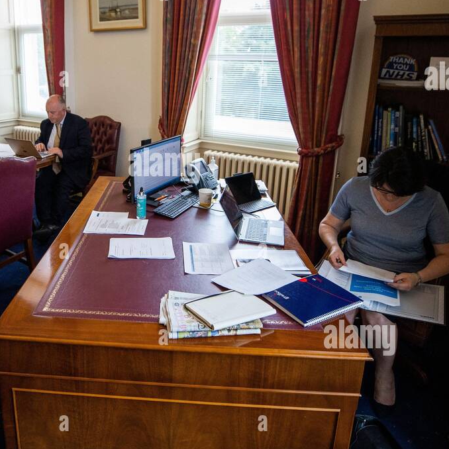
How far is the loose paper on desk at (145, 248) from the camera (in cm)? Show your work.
Endpoints: (108, 248), (173, 248)
Physical size ≈ 29.6 cm
Apparent size = 173 - 108 = 65 px
Focal length ≈ 420 px
Distance = focal length * physical size / apparent size = 420 * 29.6 / 65 = 191.3 cm
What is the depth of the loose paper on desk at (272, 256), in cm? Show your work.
Endpoints: (230, 253), (305, 264)
Physical size ≈ 34.1 cm
Apparent size = sqrt((305 - 230)^2 + (264 - 253)^2) = 76 px
Distance = focal length * physical size / apparent size = 420 * 34.1 / 76 = 188.4 cm
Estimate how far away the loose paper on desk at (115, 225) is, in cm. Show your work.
Endpoints: (86, 222), (147, 224)
Physical size ≈ 31.6 cm
Apparent size = sqrt((147 - 86)^2 + (224 - 222)^2) = 61 px
Distance = focal length * physical size / apparent size = 420 * 31.6 / 61 = 217.6 cm
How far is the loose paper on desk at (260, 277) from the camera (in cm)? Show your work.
Endpoints: (212, 279), (297, 277)
Physical size ≈ 33.3 cm
Apparent size = sqrt((297 - 212)^2 + (279 - 277)^2) = 85 px
Distance = focal length * physical size / apparent size = 420 * 33.3 / 85 = 164.5 cm
